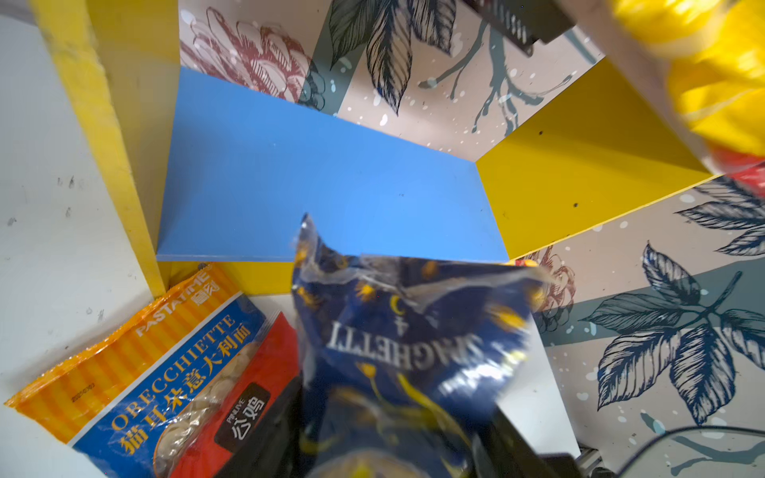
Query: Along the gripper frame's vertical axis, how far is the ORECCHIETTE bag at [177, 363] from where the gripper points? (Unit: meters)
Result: 0.138 meters down
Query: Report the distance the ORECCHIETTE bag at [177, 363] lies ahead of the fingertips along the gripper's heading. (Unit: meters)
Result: 0.123 meters
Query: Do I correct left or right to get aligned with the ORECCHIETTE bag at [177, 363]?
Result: left
